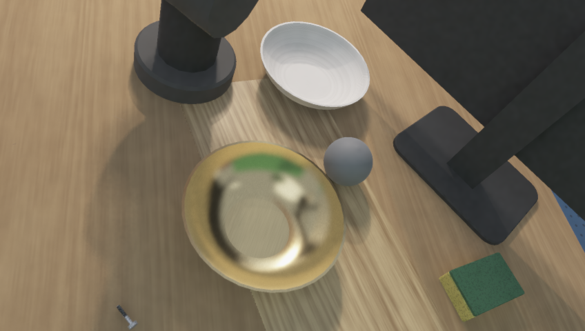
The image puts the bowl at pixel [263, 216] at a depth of 57 centimetres.
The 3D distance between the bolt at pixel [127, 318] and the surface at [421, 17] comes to 55 centimetres.
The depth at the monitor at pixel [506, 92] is 63 centimetres.
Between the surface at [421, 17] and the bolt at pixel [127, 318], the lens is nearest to the bolt at pixel [127, 318].
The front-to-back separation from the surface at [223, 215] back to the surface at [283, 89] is 9 centimetres.
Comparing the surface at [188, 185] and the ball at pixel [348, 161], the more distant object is the ball at pixel [348, 161].
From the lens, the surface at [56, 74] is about 60 centimetres away.
